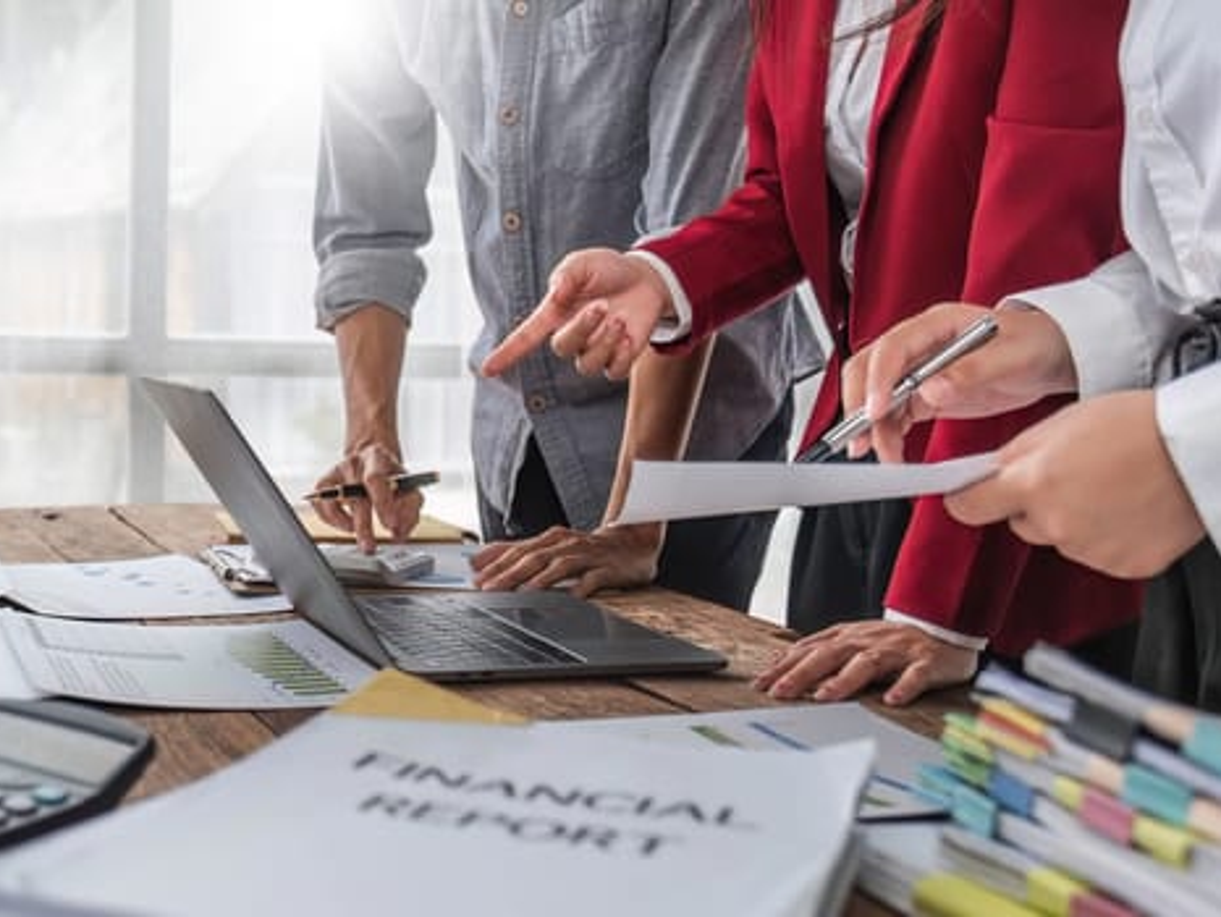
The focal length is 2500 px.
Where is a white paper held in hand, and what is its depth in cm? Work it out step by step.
Position in the image: (782, 486)
Edges: (627, 493), (991, 472)
Size in the image = sqrt((991 - 627)^2 + (493 - 472)^2) = 365 px
Actual size ≈ 18.9 cm
Distance from the camera = focal length * actual size / size in the image = 2500 * 18.9 / 365 = 129.5 cm
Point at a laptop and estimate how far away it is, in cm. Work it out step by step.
Position in the image: (412, 617)
Edges: (140, 381), (716, 669)
Size in the image = sqrt((716 - 140)^2 + (669 - 381)^2) = 644 px
Actual size ≈ 41.1 cm
Distance from the camera = focal length * actual size / size in the image = 2500 * 41.1 / 644 = 159.5 cm
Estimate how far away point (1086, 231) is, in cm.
154.7
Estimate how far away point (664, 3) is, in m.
2.096
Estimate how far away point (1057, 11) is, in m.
1.539
